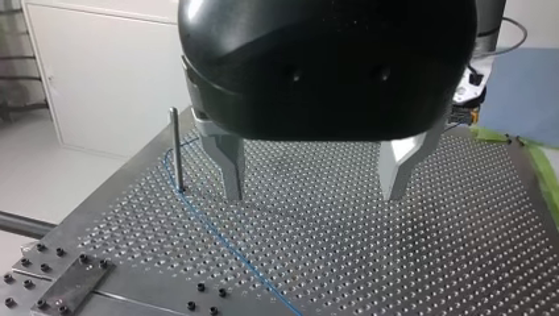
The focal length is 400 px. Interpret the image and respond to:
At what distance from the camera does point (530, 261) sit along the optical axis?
0.63 m

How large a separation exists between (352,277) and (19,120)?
2.32 m

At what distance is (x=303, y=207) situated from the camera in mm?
699

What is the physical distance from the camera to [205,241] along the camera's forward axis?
0.61m

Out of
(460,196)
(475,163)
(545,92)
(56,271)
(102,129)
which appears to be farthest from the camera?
(102,129)

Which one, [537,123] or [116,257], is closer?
[116,257]

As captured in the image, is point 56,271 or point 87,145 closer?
point 56,271

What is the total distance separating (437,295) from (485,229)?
199mm

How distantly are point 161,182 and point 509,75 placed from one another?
3.039 ft

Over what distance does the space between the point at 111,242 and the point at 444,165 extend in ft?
2.19

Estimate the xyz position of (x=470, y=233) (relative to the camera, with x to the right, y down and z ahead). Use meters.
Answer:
(0.312, 0.106, 0.675)

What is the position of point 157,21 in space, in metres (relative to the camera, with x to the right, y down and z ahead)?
(-0.491, -0.578, 1.559)

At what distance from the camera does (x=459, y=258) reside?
622 millimetres

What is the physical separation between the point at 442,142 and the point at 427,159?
0.10m

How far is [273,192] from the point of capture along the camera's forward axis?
2.383ft

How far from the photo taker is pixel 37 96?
7.086 ft

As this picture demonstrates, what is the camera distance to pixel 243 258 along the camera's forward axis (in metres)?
0.58

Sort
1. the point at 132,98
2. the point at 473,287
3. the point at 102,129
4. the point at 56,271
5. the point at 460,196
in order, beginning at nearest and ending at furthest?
the point at 56,271, the point at 473,287, the point at 460,196, the point at 132,98, the point at 102,129

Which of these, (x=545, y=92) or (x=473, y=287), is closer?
(x=473, y=287)

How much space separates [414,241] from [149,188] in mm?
459

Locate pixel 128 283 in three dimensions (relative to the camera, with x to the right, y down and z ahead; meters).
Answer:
(-0.206, 0.150, 0.532)

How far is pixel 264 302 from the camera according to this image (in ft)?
1.72

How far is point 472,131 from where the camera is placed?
1.02 meters
